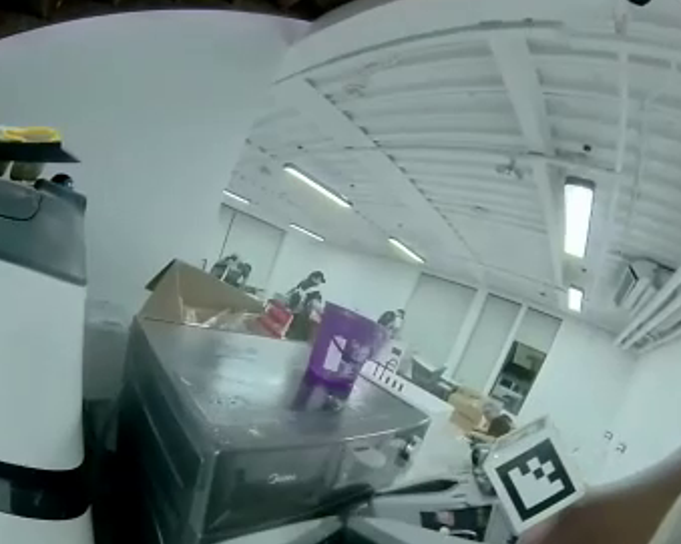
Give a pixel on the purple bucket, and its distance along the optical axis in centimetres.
x=338, y=352, 70.2 cm
